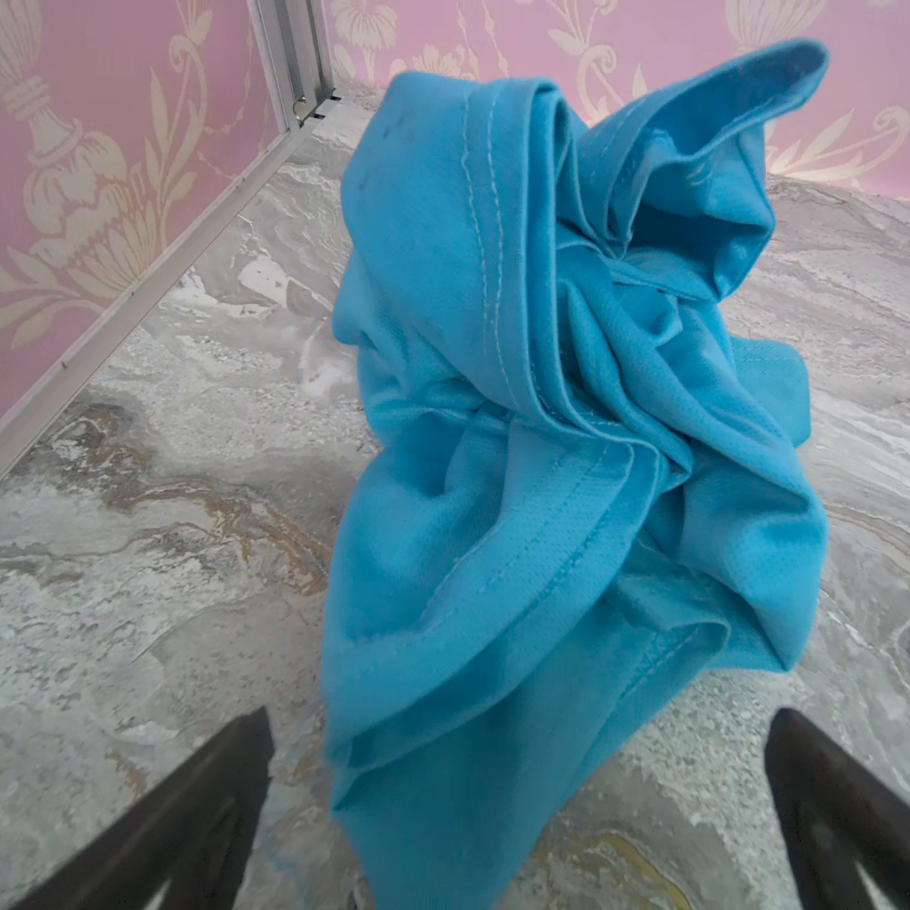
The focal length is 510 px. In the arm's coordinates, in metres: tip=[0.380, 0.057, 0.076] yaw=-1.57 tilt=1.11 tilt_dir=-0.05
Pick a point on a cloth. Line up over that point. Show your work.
Cloth: pixel (581, 544)
Going straight down, the gripper lands at: (494, 772)
Error right in the picture ≈ 0.018 m
Error up in the picture ≈ 0.041 m
Picture right, in the arm's axes = (cos(yaw), sin(yaw)) = (cos(-1.57), sin(-1.57)) = (0.001, -1.000)
Picture up, in the arm's axes = (-sin(yaw), cos(yaw)) = (1.000, 0.001)
Move = error right × picture right + error up × picture up = 0.018 × (0.001, -1.000) + 0.041 × (1.000, 0.001) = (0.041, -0.018) m
New position = tip + move = (0.380, 0.057) + (0.041, -0.018) = (0.421, 0.039) m
Length of the move = √(0.041² + (-0.018)²) = 0.045 m
Lined up already (within 0.02 m)? 0.045 ≥ 0.02, so no
